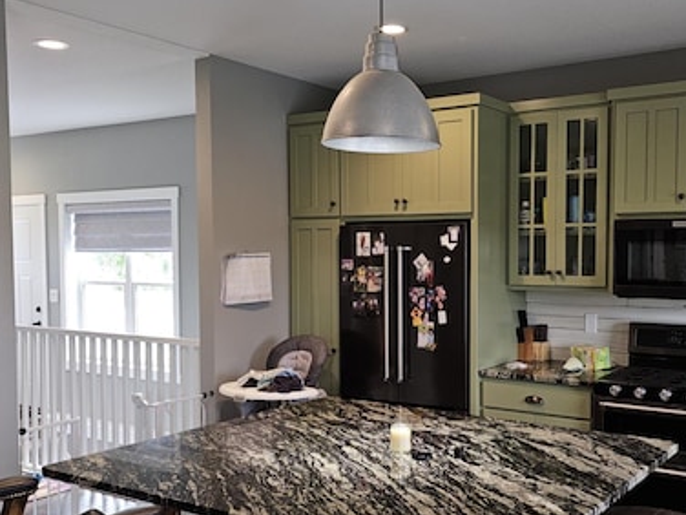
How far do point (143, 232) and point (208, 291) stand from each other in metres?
2.60

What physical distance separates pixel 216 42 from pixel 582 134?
1957 millimetres

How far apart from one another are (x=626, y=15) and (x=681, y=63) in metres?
0.72

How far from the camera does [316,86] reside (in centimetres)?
504

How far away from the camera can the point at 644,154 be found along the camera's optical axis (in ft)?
12.5

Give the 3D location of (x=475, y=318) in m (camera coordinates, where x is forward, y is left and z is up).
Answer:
(4.06, -0.69, -0.32)

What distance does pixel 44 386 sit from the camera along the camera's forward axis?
552cm

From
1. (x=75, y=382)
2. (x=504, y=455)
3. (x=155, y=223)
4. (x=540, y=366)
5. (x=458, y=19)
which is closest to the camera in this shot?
(x=504, y=455)

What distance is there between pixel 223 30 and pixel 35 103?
2.80 metres

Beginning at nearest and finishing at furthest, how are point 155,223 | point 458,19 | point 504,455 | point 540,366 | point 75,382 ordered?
point 504,455 < point 458,19 < point 540,366 < point 75,382 < point 155,223

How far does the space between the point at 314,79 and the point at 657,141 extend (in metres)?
2.12

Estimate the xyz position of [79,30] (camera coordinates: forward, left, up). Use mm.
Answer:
(3992, 1249, 1085)

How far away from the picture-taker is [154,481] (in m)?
2.11

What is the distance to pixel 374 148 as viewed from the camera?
8.94 feet

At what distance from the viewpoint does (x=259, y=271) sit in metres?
4.56

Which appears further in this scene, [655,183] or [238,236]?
[238,236]

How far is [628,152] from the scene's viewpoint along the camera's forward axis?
3.85 m

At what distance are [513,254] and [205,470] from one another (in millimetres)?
2552

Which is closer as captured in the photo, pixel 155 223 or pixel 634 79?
pixel 634 79

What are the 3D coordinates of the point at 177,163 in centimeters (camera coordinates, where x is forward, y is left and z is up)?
(654, 130, 75)

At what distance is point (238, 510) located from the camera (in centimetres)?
185

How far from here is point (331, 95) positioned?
5.10 meters

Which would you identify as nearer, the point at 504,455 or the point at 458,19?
the point at 504,455
